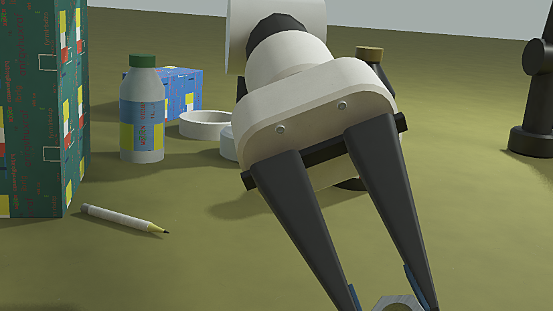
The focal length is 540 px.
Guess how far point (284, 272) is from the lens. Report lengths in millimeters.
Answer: Roughly 412 millimetres
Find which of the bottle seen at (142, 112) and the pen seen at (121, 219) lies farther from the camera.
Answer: The bottle
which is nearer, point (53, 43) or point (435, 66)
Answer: Point (53, 43)
